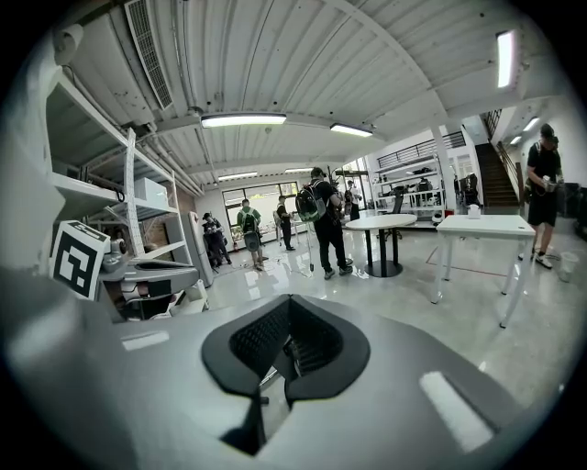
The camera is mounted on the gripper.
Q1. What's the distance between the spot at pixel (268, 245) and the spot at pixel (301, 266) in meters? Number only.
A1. 2.84

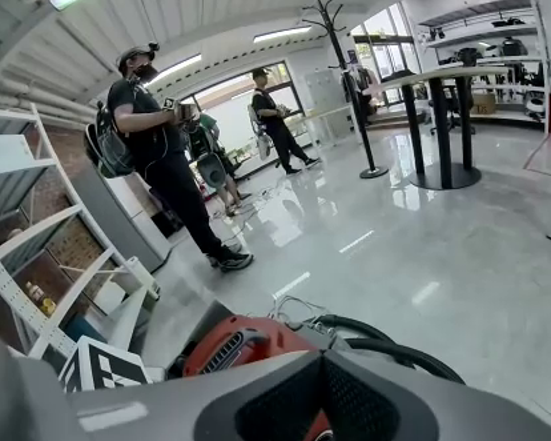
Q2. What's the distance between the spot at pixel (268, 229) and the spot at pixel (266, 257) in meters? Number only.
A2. 0.43

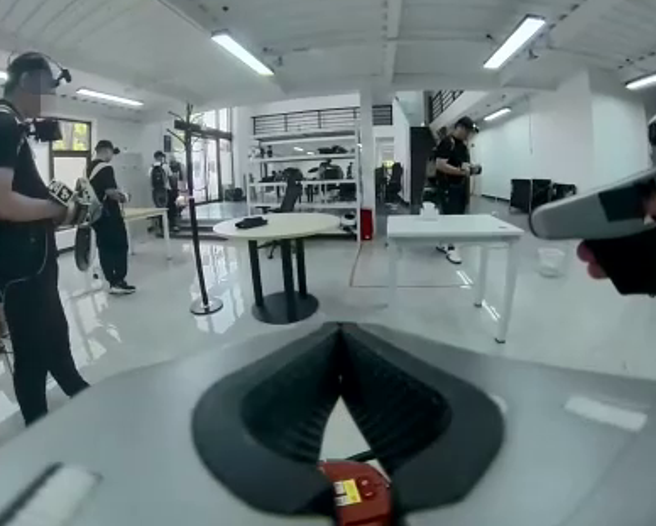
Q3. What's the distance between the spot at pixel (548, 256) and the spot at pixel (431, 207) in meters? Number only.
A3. 1.72

